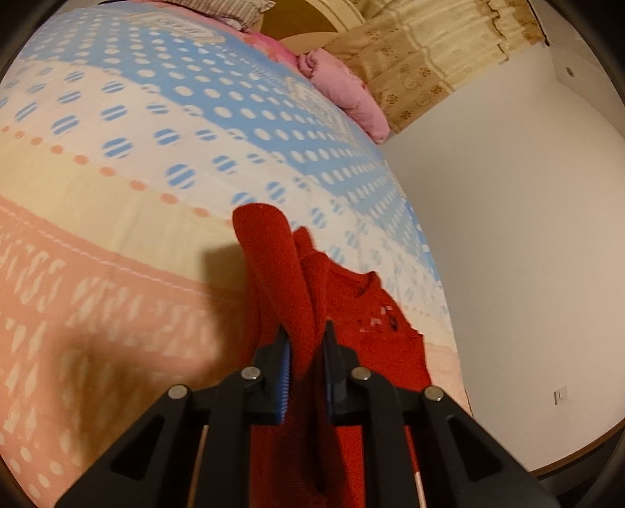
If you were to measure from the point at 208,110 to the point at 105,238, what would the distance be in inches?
9.38

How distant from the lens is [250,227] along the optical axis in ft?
0.441

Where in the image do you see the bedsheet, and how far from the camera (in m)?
[156,136], 0.180 m

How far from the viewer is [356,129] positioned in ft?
2.984

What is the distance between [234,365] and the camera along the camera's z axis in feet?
0.512

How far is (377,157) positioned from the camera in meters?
0.895

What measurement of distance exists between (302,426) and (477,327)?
143.4 cm

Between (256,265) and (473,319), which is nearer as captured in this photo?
(256,265)

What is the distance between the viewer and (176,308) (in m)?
0.144

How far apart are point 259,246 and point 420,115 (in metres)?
1.872

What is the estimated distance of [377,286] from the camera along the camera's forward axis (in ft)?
1.095

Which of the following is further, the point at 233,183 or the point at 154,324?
the point at 233,183

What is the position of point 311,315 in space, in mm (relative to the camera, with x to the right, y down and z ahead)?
(3, 23, 112)

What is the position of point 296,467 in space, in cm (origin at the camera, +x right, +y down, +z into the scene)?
(-0.4, 8.5, 7.5)

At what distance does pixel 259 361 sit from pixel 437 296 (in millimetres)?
675

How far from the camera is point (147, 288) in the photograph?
13.5cm

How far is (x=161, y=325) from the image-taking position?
0.433ft
